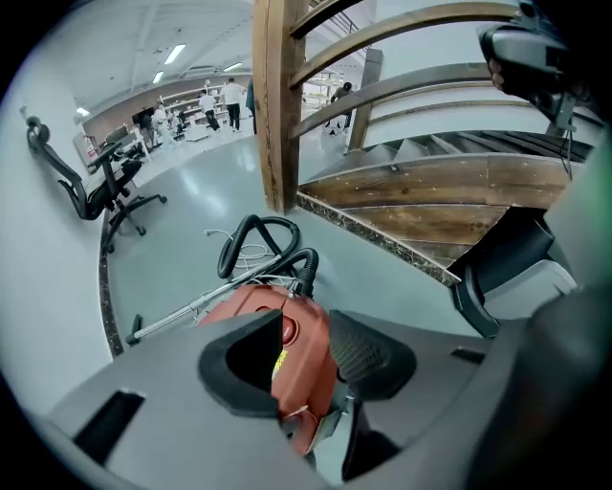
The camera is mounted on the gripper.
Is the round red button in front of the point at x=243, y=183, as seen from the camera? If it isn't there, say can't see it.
yep
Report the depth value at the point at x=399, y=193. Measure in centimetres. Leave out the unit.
55.8
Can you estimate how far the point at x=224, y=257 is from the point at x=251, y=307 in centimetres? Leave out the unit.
57.8
